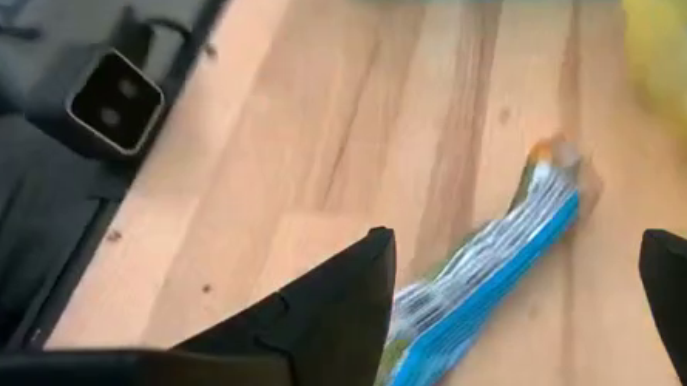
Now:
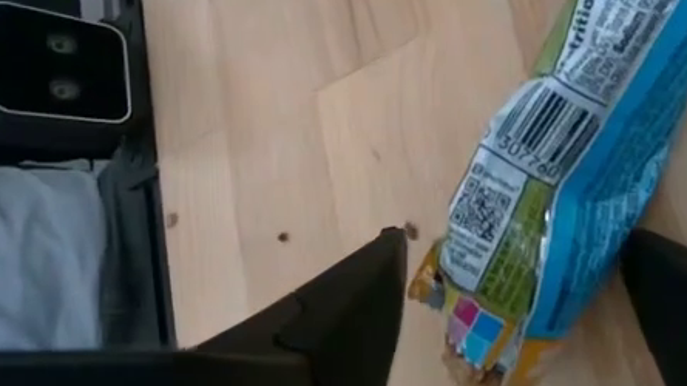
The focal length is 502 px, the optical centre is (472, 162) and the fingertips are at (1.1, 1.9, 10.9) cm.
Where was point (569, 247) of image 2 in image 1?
[409, 372]
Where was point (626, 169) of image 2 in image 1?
[449, 342]
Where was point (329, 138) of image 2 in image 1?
[276, 241]
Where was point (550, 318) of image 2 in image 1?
out of view
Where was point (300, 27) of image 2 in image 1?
[295, 166]
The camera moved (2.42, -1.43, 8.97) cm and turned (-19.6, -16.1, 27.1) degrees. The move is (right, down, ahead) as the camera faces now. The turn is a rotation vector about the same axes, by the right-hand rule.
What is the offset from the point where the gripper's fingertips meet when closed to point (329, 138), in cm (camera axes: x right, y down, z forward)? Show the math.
Match in image 1: (276, 241)
Lens distortion: small
Without the rotation = (276, 241) rotated by (19.6, 16.1, -27.1) degrees = (438, 117)
Shift in x = 438 - 329 = 109 px
Pixels from centre = 438 - 472 = -34 px
Depth = (focal length × move right - pixels from centre × move ahead) / shift = (502 × 2.42 - (-34) × 8.97) / 109 = (1214.84 - (-304.98)) / 109 = 1519.82 / 109 = 13.9 cm
Right of the camera = (x - centre x) × depth / focal length = (329 - 472) × 13.9 / 502 = -4.0 cm
Down from the camera = (y - centre y) × depth / focal length = (138 - 162) × 13.9 / 502 = -0.7 cm
From the fingertips = (right, down, depth) - fingertips = (-4.0, -0.7, 13.9) - (1.1, 1.9, 10.9) = (-5.1, -2.6, 3.0) cm
Is that point where the fingertips would close? no
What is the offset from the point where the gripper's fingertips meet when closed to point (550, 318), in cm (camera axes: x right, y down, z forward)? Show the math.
Match in image 1: out of view, so can't triangulate
Depth ≈ 9.1 cm
Right of the camera = (x - centre x) × depth / focal length = (550 - 472) × 9.1 / 502 = 1.4 cm
Down from the camera = (y - centre y) × depth / focal length = (318 - 162) × 9.1 / 502 = 2.8 cm
From the fingertips = (right, down, depth) - fingertips = (1.4, 2.8, 9.1) - (1.1, 1.9, 10.9) = (0.3, 0.9, -1.8) cm
Is that point where the fingertips would close? yes
